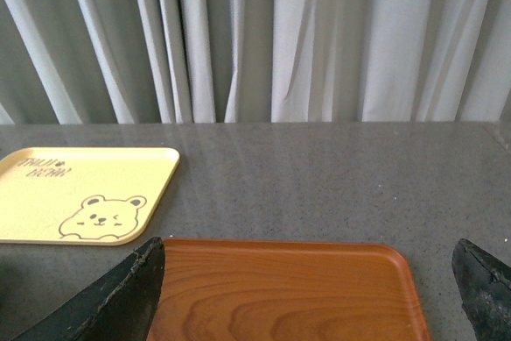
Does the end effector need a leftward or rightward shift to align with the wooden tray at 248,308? Left.
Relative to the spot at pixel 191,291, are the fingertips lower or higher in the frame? Higher.
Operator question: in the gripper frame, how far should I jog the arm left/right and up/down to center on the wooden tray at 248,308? Left by 0.041 m, down by 0.227 m.
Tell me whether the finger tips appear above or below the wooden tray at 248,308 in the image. Above.
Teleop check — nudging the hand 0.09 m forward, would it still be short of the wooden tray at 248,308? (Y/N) Y.
